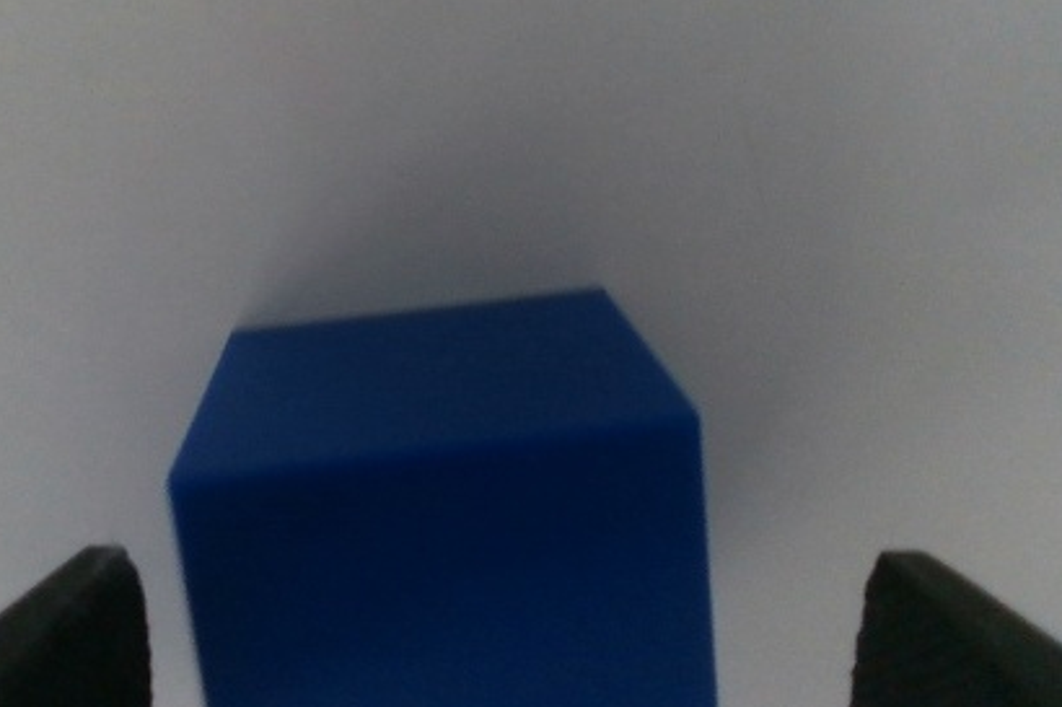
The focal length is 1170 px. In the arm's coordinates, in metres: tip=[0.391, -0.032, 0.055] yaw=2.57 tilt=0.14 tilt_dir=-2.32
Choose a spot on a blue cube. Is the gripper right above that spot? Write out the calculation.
Blue cube: pixel (444, 542)
Spot straight below the gripper: (506, 615)
Error right in the image ≈ -0.007 m
Error up in the image ≈ 0.009 m
Image right, in the arm's axes = (cos(yaw), sin(yaw)) = (cos(2.57), sin(2.57)) = (-0.841, 0.541)
Image up, in the arm's axes = (-sin(yaw), cos(yaw)) = (-0.541, -0.841)
Move = error right * image right + error up * image up = -0.007 * (-0.841, 0.541) + 0.009 * (-0.541, -0.841) = (0.001, -0.011) m
Target = tip + move = (0.391, -0.032) + (0.001, -0.011) = (0.392, -0.043) m
Distance to move = sqrt(0.001^2 + (-0.011)^2) = 0.011 m
Lined up (within 0.02 m)? 0.011 < 0.02, so yes
